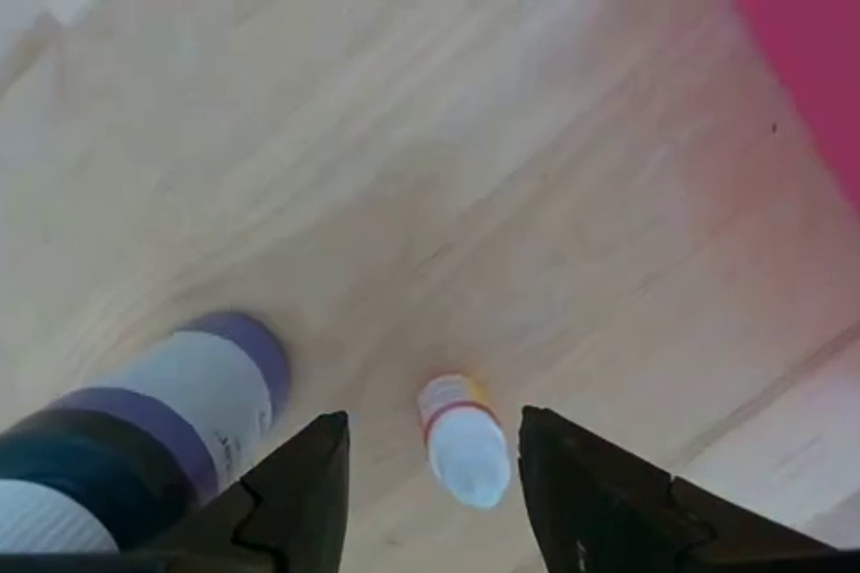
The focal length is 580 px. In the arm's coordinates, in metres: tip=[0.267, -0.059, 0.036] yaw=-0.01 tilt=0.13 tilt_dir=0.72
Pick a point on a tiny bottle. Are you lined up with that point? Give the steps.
Tiny bottle: at (464, 439)
Where the gripper would land: (401, 356)
Offset right in the image ≈ 0.010 m
Offset up in the image ≈ -0.008 m
Image right, in the arm's axes = (cos(yaw), sin(yaw)) = (cos(-0.01), sin(-0.01)) = (1.000, -0.010)
Image up, in the arm's axes = (-sin(yaw), cos(yaw)) = (0.010, 1.000)
Move = offset right * image right + offset up * image up = 0.010 * (1.000, -0.010) + (-0.008) * (0.010, 1.000) = (0.010, -0.008) m
Goal = tip + move = (0.267, -0.059) + (0.010, -0.008) = (0.277, -0.067) m
Distance to move = sqrt(0.010^2 + (-0.008)^2) = 0.013 m
Lined up (within 0.02 m)? 0.013 < 0.02, so yes
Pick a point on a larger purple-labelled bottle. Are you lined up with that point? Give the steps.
Larger purple-labelled bottle: at (151, 434)
Where the gripper would land: (401, 356)
Offset right in the image ≈ -0.047 m
Offset up in the image ≈ 0.007 m, ignoring height (the point only appears below the landing spot because of the viewpoint)
Image right, in the arm's axes = (cos(yaw), sin(yaw)) = (cos(-0.01), sin(-0.01)) = (1.000, -0.010)
Image up, in the arm's axes = (-sin(yaw), cos(yaw)) = (0.010, 1.000)
Move = offset right * image right + offset up * image up = -0.047 * (1.000, -0.010) + 0.007 * (0.010, 1.000) = (-0.047, 0.007) m
Goal = tip + move = (0.267, -0.059) + (-0.047, 0.007) = (0.220, -0.052) m
Distance to move = sqrt((-0.047)^2 + 0.007^2) = 0.048 m
Lined up (within 0.02 m)? 0.048 >= 0.02, so no
